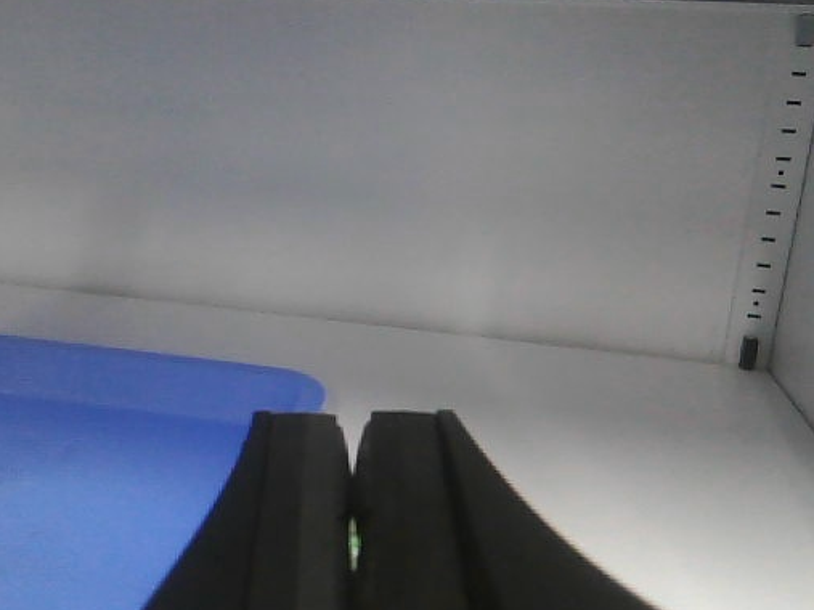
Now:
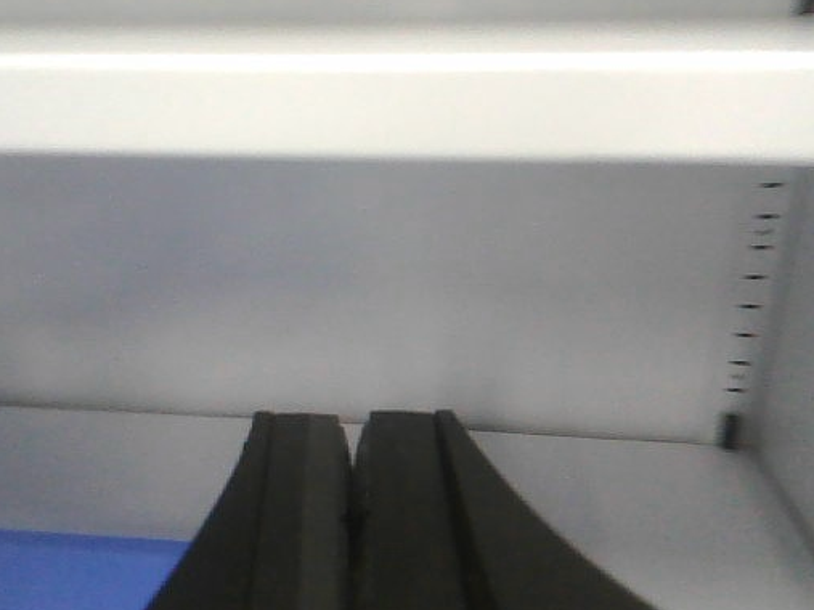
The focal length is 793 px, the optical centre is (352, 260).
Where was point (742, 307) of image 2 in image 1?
[760, 239]
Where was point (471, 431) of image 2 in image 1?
[513, 344]
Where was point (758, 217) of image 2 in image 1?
[778, 158]
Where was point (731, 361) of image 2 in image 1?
[750, 290]
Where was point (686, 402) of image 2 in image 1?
[708, 327]
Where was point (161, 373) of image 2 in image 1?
[243, 280]
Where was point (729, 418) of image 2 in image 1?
[749, 342]
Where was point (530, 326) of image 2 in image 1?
[571, 251]
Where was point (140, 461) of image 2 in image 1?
[225, 344]
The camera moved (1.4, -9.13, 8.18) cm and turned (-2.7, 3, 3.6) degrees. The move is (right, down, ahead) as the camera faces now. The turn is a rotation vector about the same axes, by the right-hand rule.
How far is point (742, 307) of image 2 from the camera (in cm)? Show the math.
Same point in image 1: (760, 239)
Lens distortion: small
With the camera's turn undone = (760, 239) rotated by (2.7, -3, -3.6) degrees = (707, 179)
Disparity in y = 179 - 307 = -128 px
Pixels from centre = 179 - 260 = -81 px
Depth = (focal length * move down - pixels from centre * move ahead) / disparity = (793 * (-9.13) - (-81) * 8.18) / (-128) = (-7240.09 - (-662.58)) / (-128) = -6577.51 / (-128) = 51.4 cm
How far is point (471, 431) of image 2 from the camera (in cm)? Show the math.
Same point in image 1: (513, 344)
Lens distortion: small
With the camera's turn undone = (513, 344) rotated by (2.7, -3, -3.6) degrees = (473, 297)
Disparity in y = 297 - 431 = -134 px
Pixels from centre = 297 - 260 = 37 px
Depth = (focal length * move down - pixels from centre * move ahead) / disparity = (793 * (-9.13) - 37 * 8.18) / (-134) = (-7240.09 - 302.66) / (-134) = -7542.75 / (-134) = 56.3 cm
